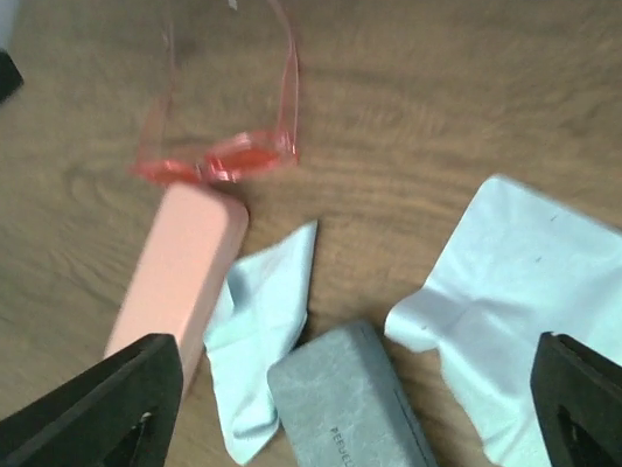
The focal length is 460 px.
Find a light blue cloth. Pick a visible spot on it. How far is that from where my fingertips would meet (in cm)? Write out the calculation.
Where the fingertips would meet: pixel (356, 361), depth ≈ 9.5 cm
Light blue cloth: pixel (526, 267), depth ≈ 24.9 cm
Forward = object depth − fingertip depth = 24.9 − 9.5 = 15.4 cm
Right of the fingertips ≈ 9.6 cm
Down from the fingertips ≈ 0.4 cm
Straight-line distance = √(forward² + right² + down²) = √(15.4² + 9.6² + 0.4²) = 18.2 cm
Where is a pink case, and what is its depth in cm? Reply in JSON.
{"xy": [200, 227], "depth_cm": 32.6}
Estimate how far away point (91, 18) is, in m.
0.50
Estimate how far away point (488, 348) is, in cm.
24.8
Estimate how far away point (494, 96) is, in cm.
27.3
